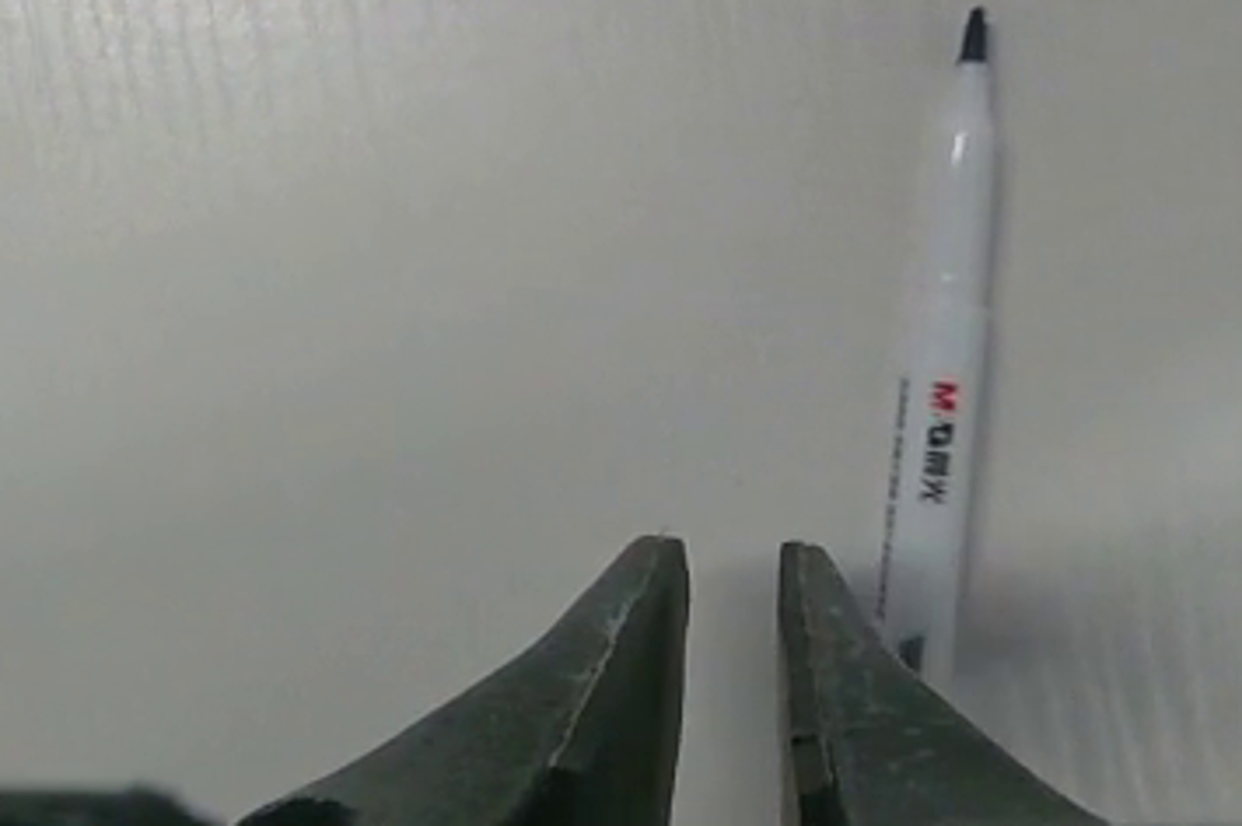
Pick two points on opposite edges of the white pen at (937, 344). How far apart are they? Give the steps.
Actual size ≈ 1.0 cm
Edges: (902, 341), (986, 349)
Size in pixels = √((986 − 902)² + (349 − 341)²) = 84 px
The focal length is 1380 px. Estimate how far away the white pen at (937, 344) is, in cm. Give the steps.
Distance = focal length × actual size / size in pixels = 1380 × 1.0 / 84 = 16.4 cm
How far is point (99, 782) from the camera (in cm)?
17.3
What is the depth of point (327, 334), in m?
0.168
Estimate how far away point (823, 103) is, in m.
0.168
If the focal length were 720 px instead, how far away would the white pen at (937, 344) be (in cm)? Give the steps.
Distance = focal length × actual size / size in pixels = 720 × 1.0 / 84 = 8.6 cm
